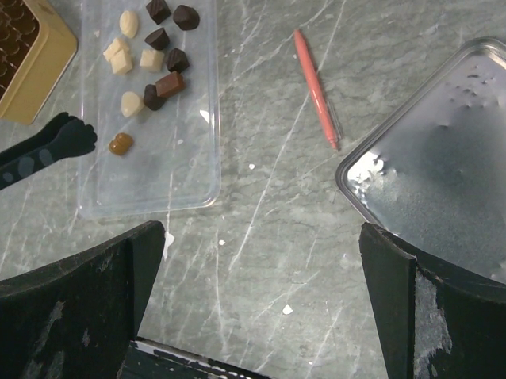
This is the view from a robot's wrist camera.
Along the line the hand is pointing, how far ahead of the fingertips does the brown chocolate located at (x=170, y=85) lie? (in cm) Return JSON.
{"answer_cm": 29.4}

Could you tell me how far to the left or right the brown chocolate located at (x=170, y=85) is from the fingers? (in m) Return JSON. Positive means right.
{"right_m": -0.126}

